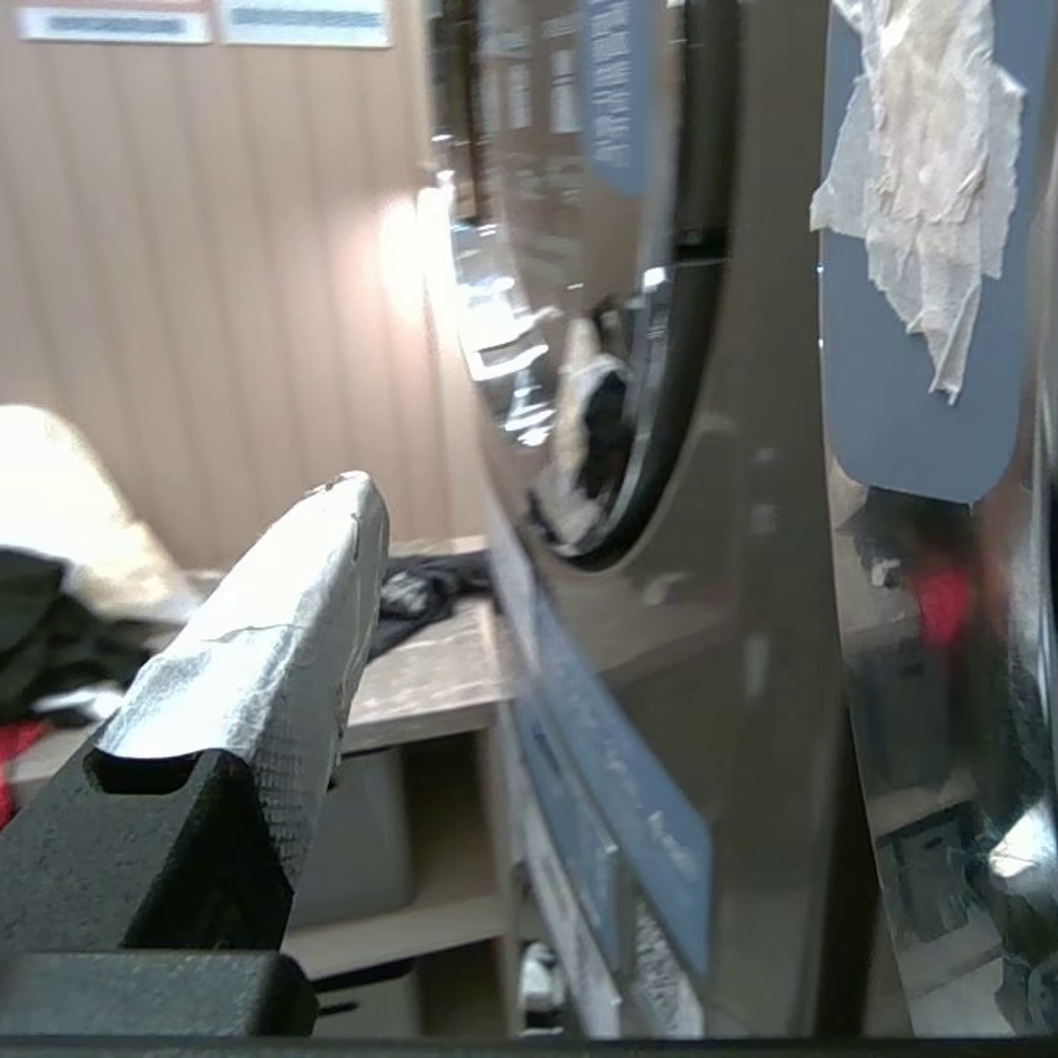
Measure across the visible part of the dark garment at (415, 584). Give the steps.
Real size ≈ 9.8 cm
Edges: (401, 558), (436, 621)
Size in pixels = √((436 − 401)² + (621 − 558)²) = 72 px
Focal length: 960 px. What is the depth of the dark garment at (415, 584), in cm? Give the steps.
Depth = focal length × real size ÷ size in pixels = 960 × 9.8 ÷ 72 = 130.7 cm
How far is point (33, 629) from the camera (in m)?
1.04
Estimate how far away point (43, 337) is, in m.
1.25
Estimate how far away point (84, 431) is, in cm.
131.7
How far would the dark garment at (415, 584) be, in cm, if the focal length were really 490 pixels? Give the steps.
Depth = focal length × real size ÷ size in pixels = 490 × 9.8 ÷ 72 = 66.7 cm
